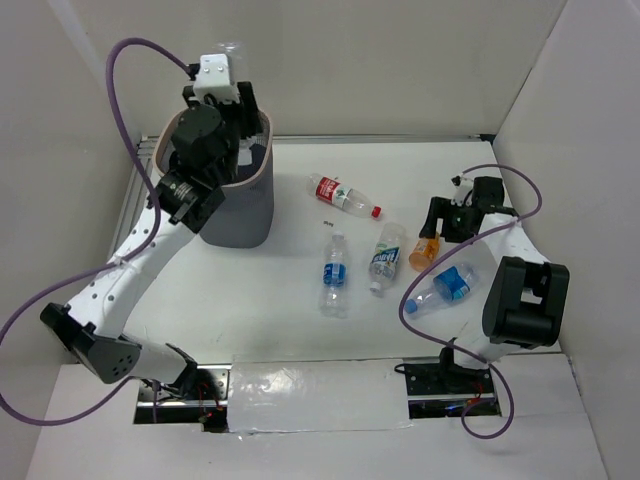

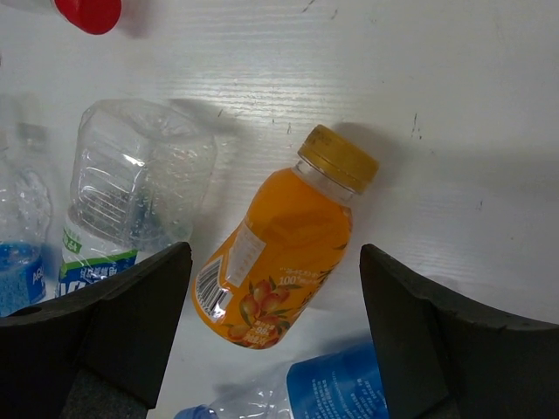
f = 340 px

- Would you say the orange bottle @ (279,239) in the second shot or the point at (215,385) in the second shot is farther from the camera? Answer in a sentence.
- Between the orange bottle @ (279,239) in the second shot and the point at (215,385) in the second shot, the more distant from the lens is the point at (215,385) in the second shot.
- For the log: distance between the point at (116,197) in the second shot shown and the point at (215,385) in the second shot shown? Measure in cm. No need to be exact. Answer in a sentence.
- The distance of the point at (116,197) in the second shot shown from the point at (215,385) in the second shot shown is about 19 cm.
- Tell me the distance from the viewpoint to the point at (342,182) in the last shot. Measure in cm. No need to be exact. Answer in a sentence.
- The range from the camera to the point at (342,182) in the last shot is 16 cm.
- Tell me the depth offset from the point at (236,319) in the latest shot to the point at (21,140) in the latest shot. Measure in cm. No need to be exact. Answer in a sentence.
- Subtracting the depth of the point at (236,319) in the latest shot from that of the point at (21,140) in the latest shot gives 11 cm.
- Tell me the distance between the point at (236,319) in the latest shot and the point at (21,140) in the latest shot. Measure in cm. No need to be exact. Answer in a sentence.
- In the real scene, the point at (236,319) in the latest shot and the point at (21,140) in the latest shot are separated by 25 cm, point to point.
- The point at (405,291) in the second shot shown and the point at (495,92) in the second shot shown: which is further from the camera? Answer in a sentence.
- Between the point at (405,291) in the second shot shown and the point at (495,92) in the second shot shown, the object deeper in the scene is the point at (495,92) in the second shot shown.
